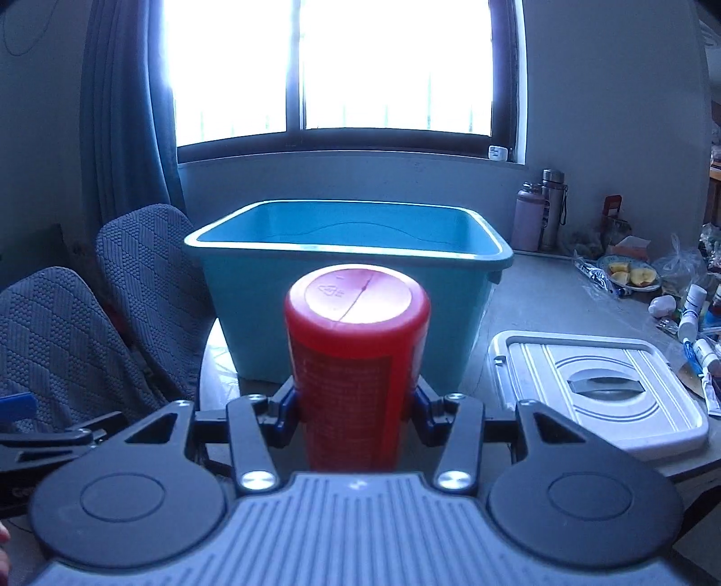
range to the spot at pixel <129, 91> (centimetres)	73.1
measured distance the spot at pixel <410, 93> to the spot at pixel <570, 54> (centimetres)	56.4
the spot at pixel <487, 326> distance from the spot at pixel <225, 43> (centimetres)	128.7
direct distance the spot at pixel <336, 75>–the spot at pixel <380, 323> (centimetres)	116.2
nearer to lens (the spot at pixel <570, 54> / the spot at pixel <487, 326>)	spot at pixel <487, 326>
